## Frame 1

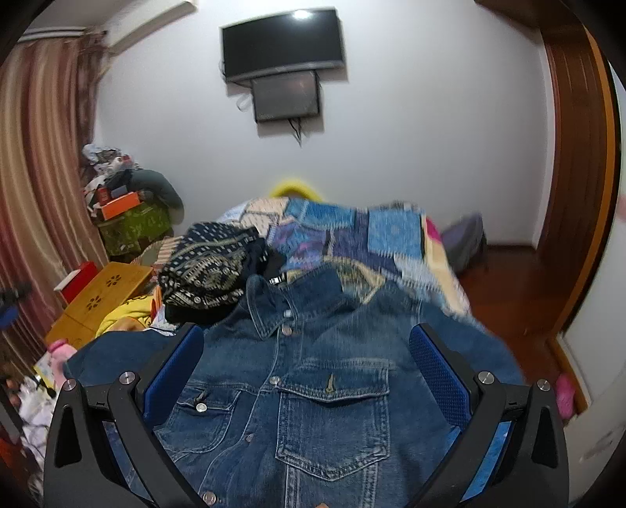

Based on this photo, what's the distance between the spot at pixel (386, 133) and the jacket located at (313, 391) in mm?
about 1483 millimeters
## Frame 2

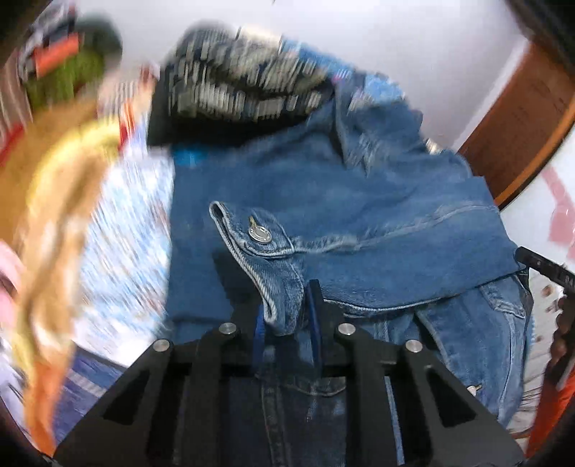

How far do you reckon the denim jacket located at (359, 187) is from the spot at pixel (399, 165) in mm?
about 94 millimeters
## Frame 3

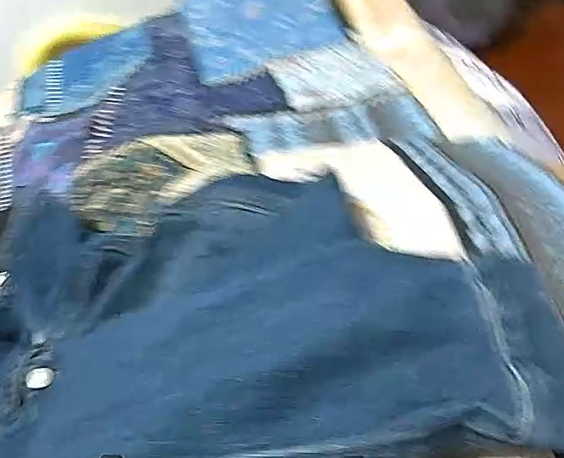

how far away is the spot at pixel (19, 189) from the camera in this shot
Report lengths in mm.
about 532 millimeters
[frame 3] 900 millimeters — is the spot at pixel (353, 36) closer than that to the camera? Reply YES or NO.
YES
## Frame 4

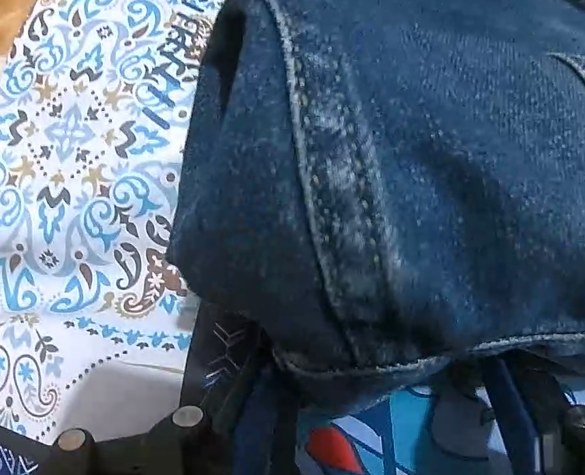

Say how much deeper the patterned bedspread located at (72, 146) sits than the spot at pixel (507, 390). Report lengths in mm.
about 72 millimeters
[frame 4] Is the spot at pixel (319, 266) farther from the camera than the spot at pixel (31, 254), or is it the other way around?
the spot at pixel (31, 254)
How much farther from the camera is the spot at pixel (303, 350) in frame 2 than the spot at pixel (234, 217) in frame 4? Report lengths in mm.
76 millimeters
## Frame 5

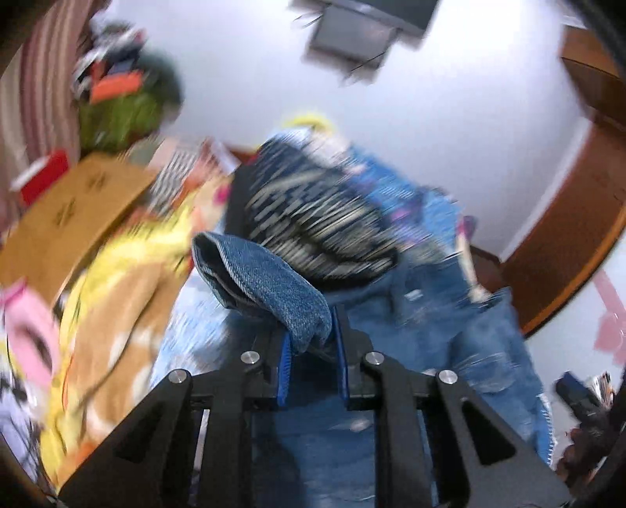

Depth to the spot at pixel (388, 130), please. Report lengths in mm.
about 1279 millimeters
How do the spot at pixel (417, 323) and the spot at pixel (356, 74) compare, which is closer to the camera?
the spot at pixel (417, 323)
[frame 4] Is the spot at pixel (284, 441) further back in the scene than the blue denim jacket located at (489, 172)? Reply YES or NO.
YES
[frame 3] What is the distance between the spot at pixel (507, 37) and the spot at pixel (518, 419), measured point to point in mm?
about 1442 millimeters
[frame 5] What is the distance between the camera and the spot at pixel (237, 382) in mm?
about 62 millimeters
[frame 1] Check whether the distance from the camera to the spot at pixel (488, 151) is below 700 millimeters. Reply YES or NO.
NO
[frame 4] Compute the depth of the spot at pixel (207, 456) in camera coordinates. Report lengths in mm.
about 74 millimeters
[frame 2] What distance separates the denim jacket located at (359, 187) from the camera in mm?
about 251 millimeters
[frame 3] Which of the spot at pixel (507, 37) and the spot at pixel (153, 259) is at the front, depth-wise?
the spot at pixel (153, 259)
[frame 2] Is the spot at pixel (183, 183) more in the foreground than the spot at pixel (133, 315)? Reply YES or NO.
NO
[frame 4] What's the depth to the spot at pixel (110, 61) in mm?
about 162 millimeters
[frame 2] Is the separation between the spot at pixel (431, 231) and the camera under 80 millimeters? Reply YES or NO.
NO
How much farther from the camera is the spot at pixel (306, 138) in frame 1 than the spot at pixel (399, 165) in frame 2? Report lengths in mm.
1085 millimeters
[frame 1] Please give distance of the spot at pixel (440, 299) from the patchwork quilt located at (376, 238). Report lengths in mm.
about 296 millimeters
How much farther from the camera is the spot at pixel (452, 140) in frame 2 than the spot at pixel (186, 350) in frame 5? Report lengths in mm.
1430 millimeters
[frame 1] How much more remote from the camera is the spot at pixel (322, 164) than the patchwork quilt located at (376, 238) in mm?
about 693 millimeters
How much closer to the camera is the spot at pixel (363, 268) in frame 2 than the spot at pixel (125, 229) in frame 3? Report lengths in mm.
189 millimeters
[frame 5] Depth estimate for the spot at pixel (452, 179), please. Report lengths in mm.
about 1458 millimeters
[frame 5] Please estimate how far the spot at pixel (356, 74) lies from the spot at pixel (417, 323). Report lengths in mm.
about 1321 millimeters
